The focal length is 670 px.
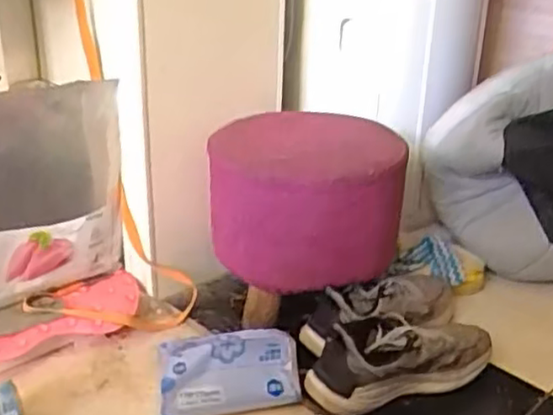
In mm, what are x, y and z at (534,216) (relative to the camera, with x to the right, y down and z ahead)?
(422, 15, 1076)

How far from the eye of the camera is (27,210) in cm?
94.2

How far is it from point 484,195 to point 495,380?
13.18 inches

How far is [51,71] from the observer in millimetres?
1134

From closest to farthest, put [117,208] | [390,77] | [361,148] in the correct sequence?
1. [361,148]
2. [117,208]
3. [390,77]

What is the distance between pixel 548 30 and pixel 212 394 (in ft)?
3.52

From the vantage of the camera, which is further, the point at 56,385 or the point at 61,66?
the point at 61,66

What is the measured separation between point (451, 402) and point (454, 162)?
408 millimetres

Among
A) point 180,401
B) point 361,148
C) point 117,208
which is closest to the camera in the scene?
point 180,401

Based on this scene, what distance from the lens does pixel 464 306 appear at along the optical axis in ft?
3.42

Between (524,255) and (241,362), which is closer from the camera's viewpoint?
(241,362)

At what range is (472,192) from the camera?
1120mm

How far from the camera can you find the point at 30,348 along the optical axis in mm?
926

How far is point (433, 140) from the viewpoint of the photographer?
1.10 m

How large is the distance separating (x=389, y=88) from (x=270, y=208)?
20.70 inches

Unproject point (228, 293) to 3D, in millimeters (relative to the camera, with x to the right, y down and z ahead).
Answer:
(-77, 138, 1089)

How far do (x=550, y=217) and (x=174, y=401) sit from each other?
652 millimetres

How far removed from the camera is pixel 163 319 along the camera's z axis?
41.09 inches

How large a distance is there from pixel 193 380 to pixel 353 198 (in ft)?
0.98

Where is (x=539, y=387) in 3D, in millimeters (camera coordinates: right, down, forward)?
(360, 246, 900)

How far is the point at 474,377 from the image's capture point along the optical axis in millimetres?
890

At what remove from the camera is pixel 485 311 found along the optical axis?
3.382 feet

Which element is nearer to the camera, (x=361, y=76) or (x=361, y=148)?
(x=361, y=148)
